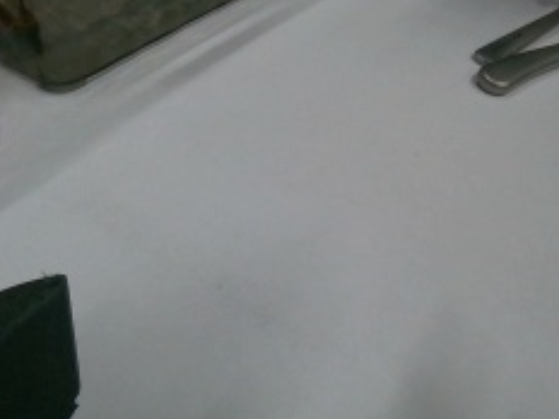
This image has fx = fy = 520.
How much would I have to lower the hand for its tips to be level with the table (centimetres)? 3.7 centimeters
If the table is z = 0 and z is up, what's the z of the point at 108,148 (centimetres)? 0.0 centimeters
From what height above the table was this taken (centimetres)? 12.6 centimeters
